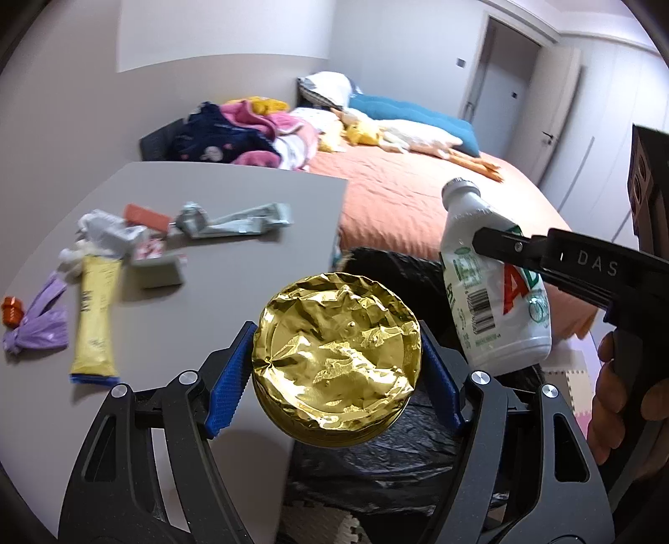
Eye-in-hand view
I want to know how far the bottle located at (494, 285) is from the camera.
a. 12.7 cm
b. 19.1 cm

a

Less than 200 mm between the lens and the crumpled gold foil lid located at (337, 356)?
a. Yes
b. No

a

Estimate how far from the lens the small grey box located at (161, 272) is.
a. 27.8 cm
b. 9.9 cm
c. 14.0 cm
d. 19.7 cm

d

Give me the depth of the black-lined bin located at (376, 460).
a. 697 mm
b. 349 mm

b

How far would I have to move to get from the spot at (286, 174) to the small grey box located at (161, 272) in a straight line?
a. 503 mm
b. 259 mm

b

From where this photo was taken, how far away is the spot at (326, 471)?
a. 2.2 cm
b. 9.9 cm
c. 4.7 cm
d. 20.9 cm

d

